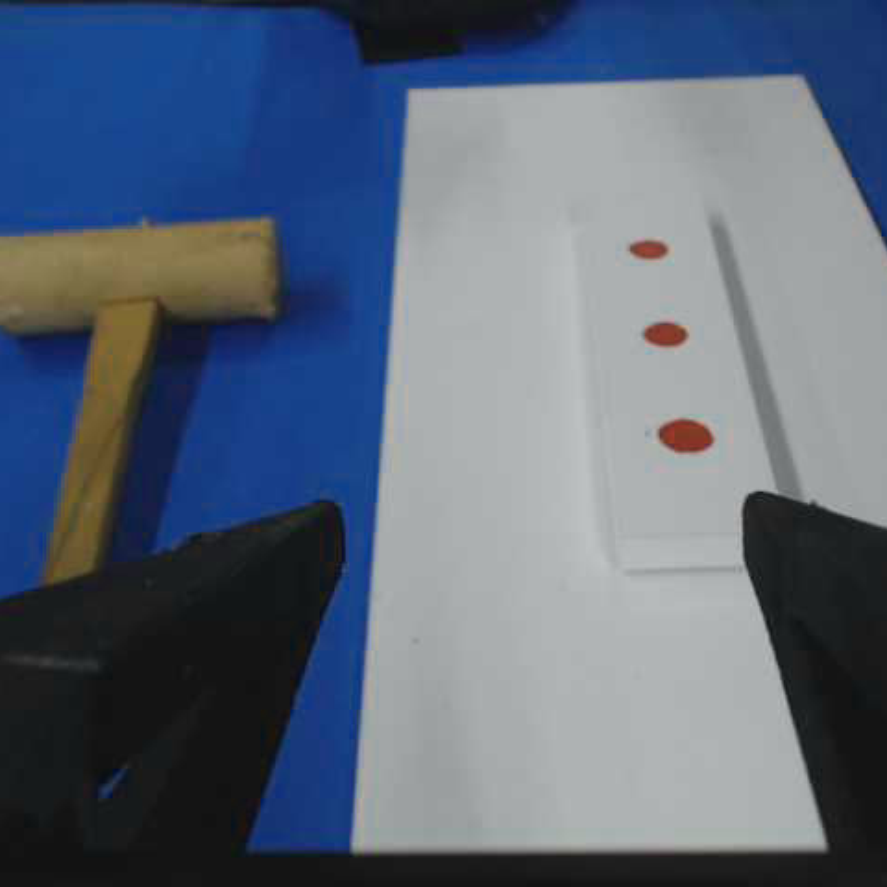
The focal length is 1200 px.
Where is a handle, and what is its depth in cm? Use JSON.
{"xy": [119, 350], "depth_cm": 48.0}
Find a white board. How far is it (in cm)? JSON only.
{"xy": [562, 701], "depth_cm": 36.4}
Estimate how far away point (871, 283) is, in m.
0.529
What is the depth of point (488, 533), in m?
0.417
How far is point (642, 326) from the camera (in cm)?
47.9
